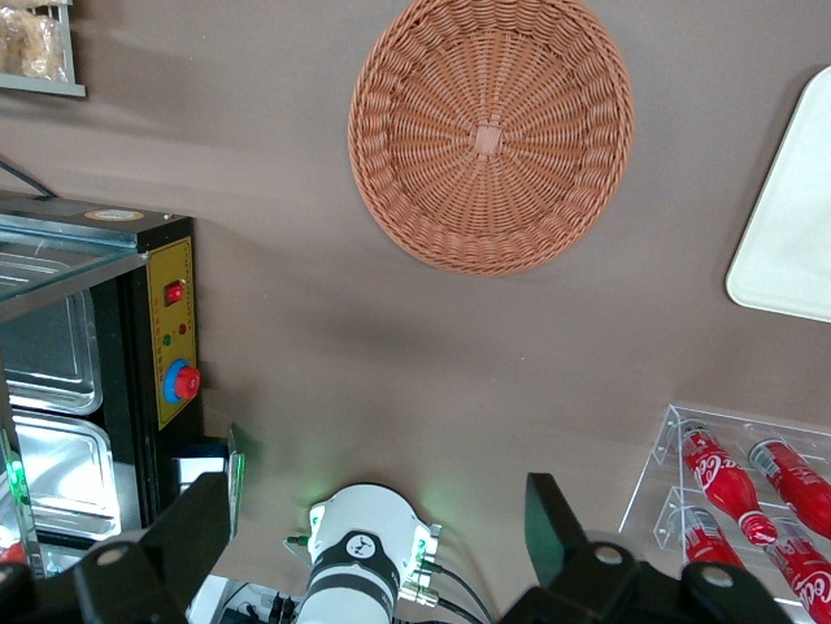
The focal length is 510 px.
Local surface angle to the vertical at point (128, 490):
85 degrees
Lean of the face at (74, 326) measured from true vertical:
77 degrees
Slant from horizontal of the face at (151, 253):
90 degrees
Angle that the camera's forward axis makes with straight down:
20 degrees
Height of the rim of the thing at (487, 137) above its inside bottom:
5 cm
